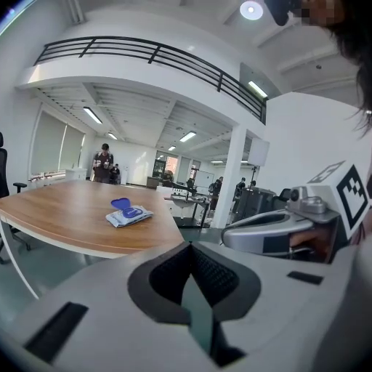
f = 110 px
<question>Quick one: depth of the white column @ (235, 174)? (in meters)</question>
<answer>2.19</answer>
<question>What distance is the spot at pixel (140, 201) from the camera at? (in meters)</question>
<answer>0.81</answer>
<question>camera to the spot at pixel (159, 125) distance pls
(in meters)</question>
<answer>3.48</answer>
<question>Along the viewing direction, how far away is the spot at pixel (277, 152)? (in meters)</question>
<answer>2.03</answer>
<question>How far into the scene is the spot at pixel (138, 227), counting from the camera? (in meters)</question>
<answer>0.44</answer>
